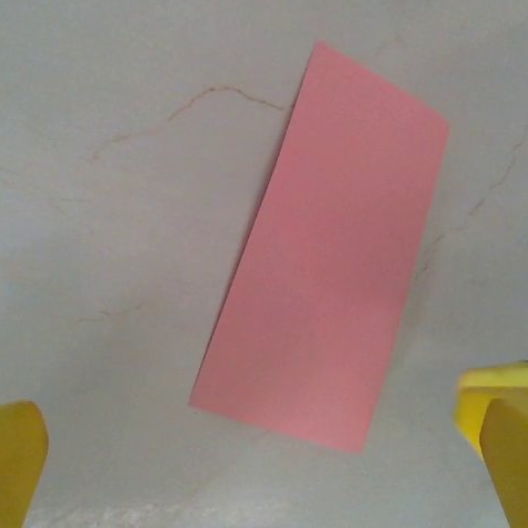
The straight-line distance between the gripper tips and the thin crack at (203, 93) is 15.7 centimeters.
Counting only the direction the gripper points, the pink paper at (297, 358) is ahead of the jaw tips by 10.9 centimeters.
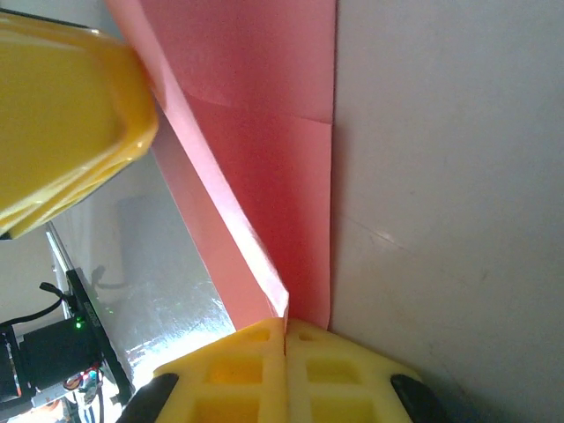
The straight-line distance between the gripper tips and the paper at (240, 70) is 6.8 centimeters.
